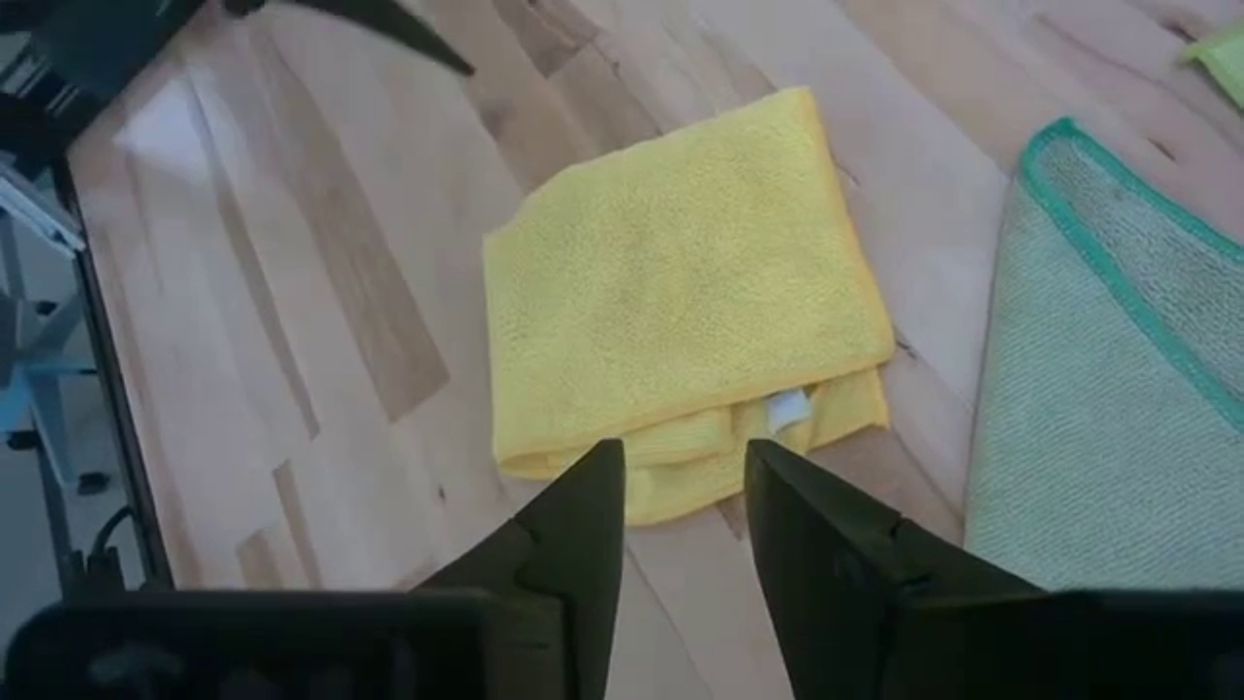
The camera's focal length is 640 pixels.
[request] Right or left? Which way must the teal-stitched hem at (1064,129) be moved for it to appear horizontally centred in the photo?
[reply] Left
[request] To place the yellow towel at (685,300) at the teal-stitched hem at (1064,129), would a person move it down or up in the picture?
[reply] Up
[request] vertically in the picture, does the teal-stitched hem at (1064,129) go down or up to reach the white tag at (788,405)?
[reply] Down
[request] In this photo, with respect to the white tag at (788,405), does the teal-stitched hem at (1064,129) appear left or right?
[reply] Right
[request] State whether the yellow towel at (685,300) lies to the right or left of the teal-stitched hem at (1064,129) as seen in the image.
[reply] Left
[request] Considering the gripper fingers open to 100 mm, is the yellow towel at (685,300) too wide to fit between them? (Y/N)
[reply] Y
